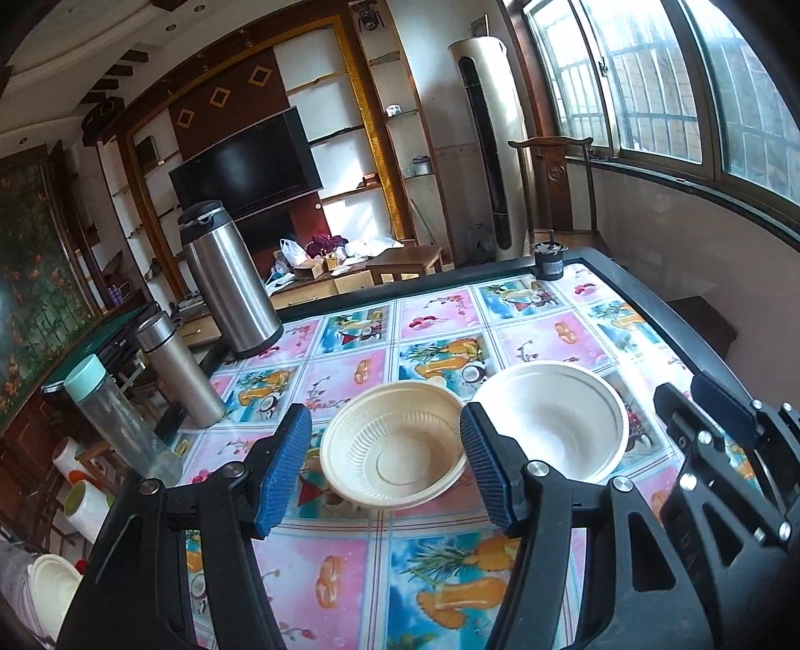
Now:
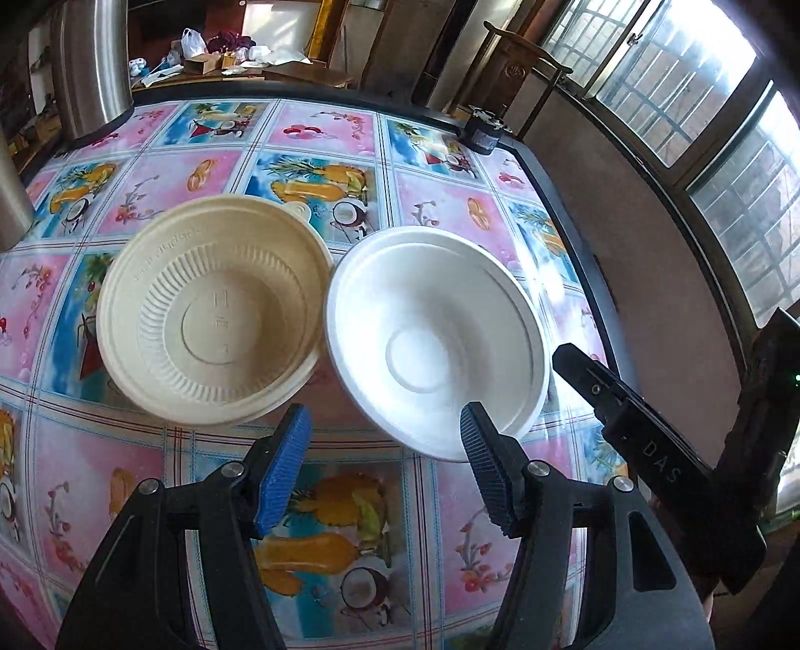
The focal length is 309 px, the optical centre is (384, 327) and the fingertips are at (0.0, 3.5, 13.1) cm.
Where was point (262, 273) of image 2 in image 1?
[425, 426]
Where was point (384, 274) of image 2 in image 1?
[504, 403]
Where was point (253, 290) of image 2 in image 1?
[421, 437]
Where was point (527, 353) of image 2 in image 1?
[611, 419]
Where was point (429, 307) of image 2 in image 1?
[542, 416]
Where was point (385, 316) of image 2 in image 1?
[513, 430]
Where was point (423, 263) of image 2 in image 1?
[526, 389]
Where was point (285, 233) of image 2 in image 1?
[434, 398]
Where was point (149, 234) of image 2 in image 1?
[341, 416]
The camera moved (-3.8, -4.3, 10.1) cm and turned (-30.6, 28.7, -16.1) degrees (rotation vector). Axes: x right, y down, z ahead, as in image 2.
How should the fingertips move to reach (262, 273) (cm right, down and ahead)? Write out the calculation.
Match in image 1: (425, 426)
Lens distortion: too large to triangulate
Estimated depth ≈ 19.9 cm
Right of the camera ≈ -8.4 cm
Down from the camera ≈ -3.7 cm
From the fingertips = (right, down, depth) − fingertips = (-8.4, -3.7, 19.9) − (0.0, 3.5, 13.1) = (-8.4, -7.2, 6.8) cm
Between the fingers? no
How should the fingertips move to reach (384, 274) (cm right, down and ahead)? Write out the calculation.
Match in image 1: (504, 403)
Lens distortion: too large to triangulate
Estimated depth ≈ 19.1 cm
Right of the camera = (x − centre x) × depth / focal length = (384 − 384) × 19.1 / 309 = 0.0 cm
Down from the camera = (y − centre y) × depth / focal length = (274 − 327) × 19.1 / 309 = -3.3 cm
From the fingertips = (right, down, depth) − fingertips = (0.0, -3.3, 19.1) − (0.0, 3.5, 13.1) = (0.0, -6.8, 6.0) cm
Between the fingers? no
